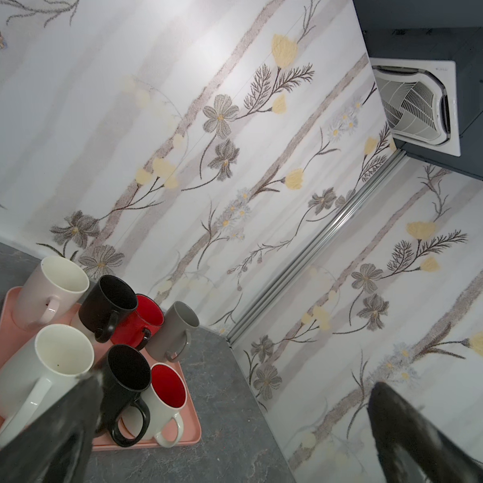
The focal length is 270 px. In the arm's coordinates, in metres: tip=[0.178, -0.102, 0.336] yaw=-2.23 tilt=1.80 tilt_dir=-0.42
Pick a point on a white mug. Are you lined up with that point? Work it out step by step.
White mug: at (43, 369)
Spot straight below the gripper: below the image
Gap right in the image ≈ -0.074 m
Gap up in the image ≈ 0.217 m
Image right, in the arm's axes = (cos(yaw), sin(yaw)) = (cos(-2.23), sin(-2.23)) = (-0.612, -0.790)
Image up, in the arm's axes = (-sin(yaw), cos(yaw)) = (0.790, -0.612)
Move = gap right * image right + gap up * image up = -0.074 * (-0.612, -0.790) + 0.217 * (0.790, -0.612) = (0.217, -0.074) m
New position = tip + move = (0.178, -0.102) + (0.217, -0.074) = (0.395, -0.176) m
Distance to move = sqrt(0.217^2 + (-0.074)^2) = 0.229 m
Lined up (within 0.02 m)? 0.229 >= 0.02, so no
